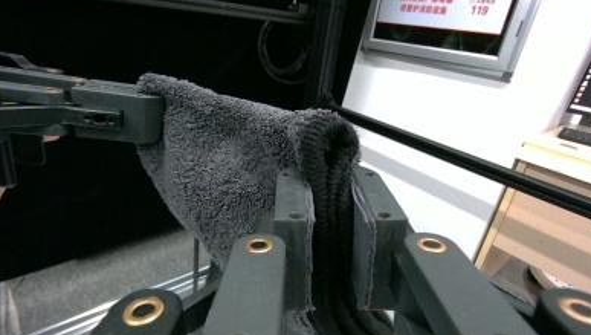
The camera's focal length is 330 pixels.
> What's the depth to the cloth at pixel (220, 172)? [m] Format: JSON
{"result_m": 0.156}
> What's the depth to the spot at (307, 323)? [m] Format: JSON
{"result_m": 0.092}
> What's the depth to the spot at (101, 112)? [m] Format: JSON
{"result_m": 0.160}
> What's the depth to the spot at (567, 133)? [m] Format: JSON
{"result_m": 1.194}
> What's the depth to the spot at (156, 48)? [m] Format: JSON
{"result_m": 1.055}
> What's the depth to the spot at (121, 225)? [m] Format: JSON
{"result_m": 1.288}
